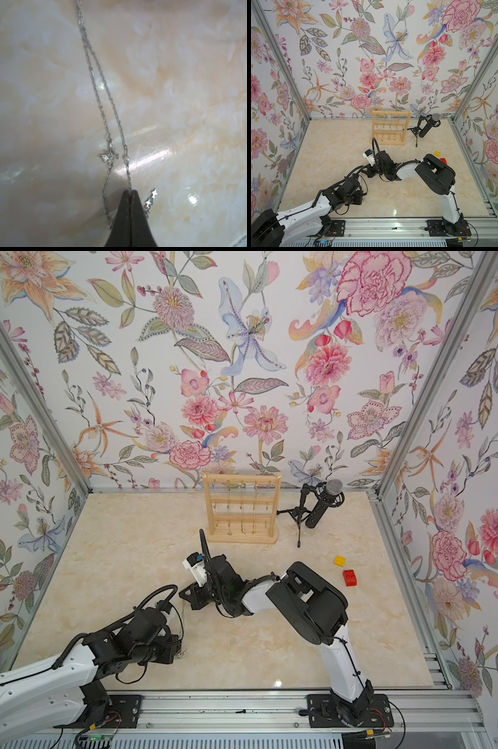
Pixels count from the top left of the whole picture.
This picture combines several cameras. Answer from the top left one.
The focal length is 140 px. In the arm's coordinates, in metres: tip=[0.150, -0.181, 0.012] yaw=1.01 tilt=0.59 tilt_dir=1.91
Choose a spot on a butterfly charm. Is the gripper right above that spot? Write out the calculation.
Butterfly charm: pixel (108, 156)
Spot straight below the gripper: (128, 195)
Error right in the picture: about -0.015 m
Error up in the picture: about 0.027 m
Picture right, in the arm's axes = (cos(yaw), sin(yaw)) = (cos(1.01), sin(1.01)) = (0.532, 0.847)
Picture up, in the arm's axes = (-sin(yaw), cos(yaw)) = (-0.847, 0.532)
Move = error right * picture right + error up * picture up = -0.015 * (0.532, 0.847) + 0.027 * (-0.847, 0.532) = (-0.031, 0.002) m
Goal = tip + move = (0.150, -0.181) + (-0.031, 0.002) = (0.119, -0.179) m
Distance to move = sqrt((-0.031)^2 + 0.002^2) = 0.031 m
Lined up (within 0.02 m)? 0.031 >= 0.02, so no
